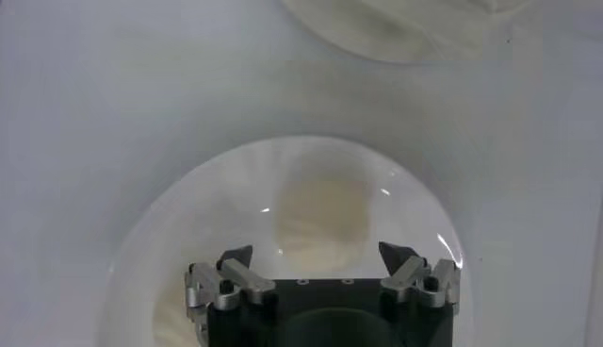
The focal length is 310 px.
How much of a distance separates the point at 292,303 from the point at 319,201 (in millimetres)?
127

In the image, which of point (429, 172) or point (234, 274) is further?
point (429, 172)

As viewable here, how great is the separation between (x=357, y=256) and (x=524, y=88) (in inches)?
9.75

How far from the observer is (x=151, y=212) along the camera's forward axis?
229 millimetres

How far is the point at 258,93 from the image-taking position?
0.869ft

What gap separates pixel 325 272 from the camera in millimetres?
273

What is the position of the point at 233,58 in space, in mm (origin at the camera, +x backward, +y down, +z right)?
(-261, -101, -60)

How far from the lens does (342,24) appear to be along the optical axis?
0.276 m

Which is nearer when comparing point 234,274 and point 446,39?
point 234,274

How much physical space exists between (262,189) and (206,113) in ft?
0.255

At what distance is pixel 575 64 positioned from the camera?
1.089ft

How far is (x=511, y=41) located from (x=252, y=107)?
27.4cm

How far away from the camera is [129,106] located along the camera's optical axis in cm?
24.5

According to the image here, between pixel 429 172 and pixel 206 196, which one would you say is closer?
pixel 206 196

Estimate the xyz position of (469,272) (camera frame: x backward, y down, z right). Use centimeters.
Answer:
(-29.6, 9.0, 15.9)

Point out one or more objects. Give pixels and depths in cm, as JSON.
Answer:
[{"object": "baozi", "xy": [318, 216], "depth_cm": 26.9}]

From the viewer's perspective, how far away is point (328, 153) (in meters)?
0.254

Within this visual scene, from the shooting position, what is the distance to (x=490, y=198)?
311mm
